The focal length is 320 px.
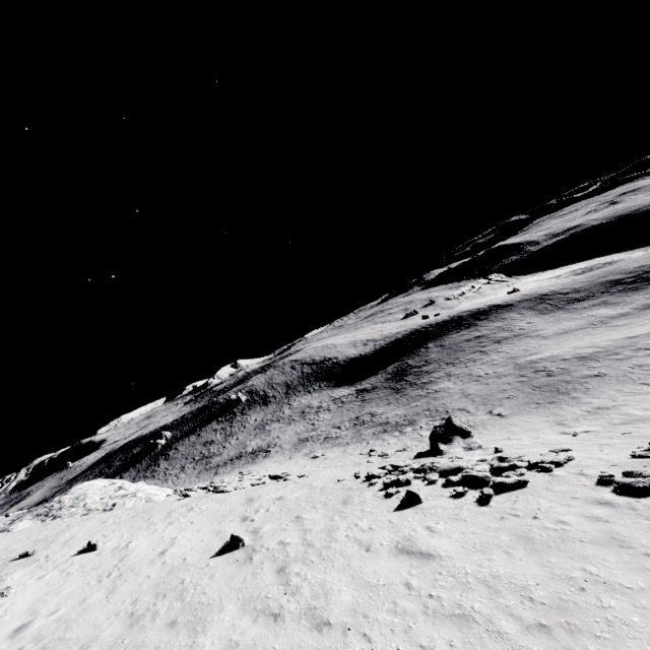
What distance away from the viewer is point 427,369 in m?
55.1

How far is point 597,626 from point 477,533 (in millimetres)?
3674

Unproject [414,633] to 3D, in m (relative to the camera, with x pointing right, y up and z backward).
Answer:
(1.76, -6.05, -6.38)

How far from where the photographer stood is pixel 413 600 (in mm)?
7211

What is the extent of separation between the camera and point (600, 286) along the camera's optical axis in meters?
56.1

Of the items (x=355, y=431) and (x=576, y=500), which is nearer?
(x=576, y=500)

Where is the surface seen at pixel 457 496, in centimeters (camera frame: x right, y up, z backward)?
(498, -643, -1220)

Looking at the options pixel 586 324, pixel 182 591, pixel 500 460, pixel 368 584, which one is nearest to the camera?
pixel 368 584

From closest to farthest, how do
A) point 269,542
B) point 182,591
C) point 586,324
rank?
1. point 182,591
2. point 269,542
3. point 586,324

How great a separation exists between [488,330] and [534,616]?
194 ft

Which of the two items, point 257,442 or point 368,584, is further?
point 257,442

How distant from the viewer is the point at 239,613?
26.4ft

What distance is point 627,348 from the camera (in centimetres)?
2902

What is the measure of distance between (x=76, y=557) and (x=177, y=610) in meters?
8.91

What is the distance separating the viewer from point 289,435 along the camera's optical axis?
191 ft

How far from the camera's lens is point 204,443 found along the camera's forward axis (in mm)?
76375

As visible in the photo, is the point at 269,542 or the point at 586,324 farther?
the point at 586,324

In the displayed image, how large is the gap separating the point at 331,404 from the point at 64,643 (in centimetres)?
5991

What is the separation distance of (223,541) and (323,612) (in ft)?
21.8

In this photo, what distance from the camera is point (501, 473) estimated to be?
534 inches

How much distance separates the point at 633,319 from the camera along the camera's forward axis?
38.7 metres

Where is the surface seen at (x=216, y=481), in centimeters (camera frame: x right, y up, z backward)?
(-932, -1352, -2800)

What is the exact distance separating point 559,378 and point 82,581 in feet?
112
